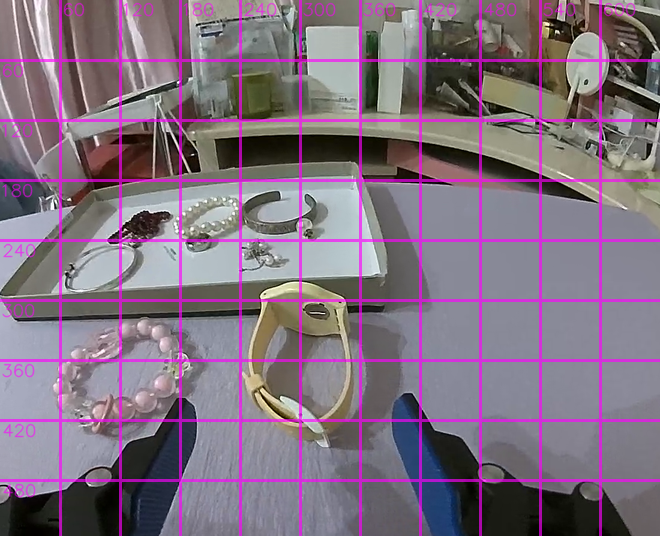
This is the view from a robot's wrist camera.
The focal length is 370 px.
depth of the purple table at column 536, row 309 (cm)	22.9
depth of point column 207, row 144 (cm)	63.6
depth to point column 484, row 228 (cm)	31.3
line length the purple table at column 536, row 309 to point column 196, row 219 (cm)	29.7
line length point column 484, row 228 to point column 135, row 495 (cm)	32.3
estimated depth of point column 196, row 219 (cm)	33.2
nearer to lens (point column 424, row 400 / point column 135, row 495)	point column 135, row 495
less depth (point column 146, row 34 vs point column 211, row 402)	point column 211, row 402
